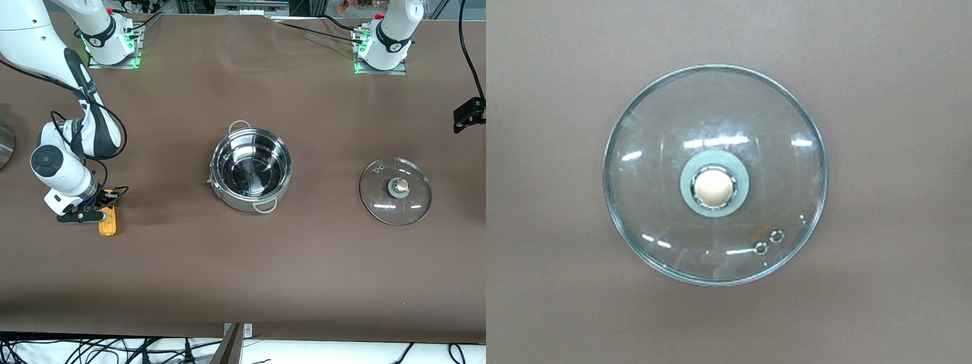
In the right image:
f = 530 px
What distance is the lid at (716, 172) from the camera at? 52.1 centimeters
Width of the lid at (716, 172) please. 23.7 centimeters
